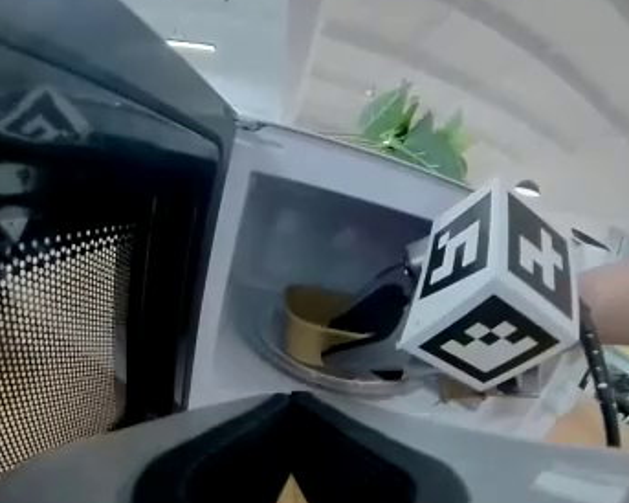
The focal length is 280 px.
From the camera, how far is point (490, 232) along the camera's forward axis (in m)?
0.118

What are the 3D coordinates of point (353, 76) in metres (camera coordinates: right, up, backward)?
(0.710, 3.061, -4.417)

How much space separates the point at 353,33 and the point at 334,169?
4.426m

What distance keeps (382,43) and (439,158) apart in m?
4.353

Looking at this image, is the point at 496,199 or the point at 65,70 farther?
the point at 496,199

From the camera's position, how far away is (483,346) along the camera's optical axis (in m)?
0.124

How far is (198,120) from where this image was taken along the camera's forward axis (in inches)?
3.92

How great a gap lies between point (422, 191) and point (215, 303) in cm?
16.3

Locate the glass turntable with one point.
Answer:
(279,358)

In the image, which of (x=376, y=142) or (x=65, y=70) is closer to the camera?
(x=65, y=70)

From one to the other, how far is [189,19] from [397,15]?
9.836 ft

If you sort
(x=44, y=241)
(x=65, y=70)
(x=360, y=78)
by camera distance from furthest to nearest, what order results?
(x=360, y=78), (x=44, y=241), (x=65, y=70)

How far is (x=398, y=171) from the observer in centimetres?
17.9

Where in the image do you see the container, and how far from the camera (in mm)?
(320, 331), 244 mm

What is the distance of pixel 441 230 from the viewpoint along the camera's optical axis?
0.553 feet

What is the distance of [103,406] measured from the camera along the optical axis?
0.326ft

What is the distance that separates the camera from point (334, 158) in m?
0.172

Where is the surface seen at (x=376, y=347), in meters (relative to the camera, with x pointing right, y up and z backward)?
(0.048, -0.072, -0.201)

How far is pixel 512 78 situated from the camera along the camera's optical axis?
3.217m
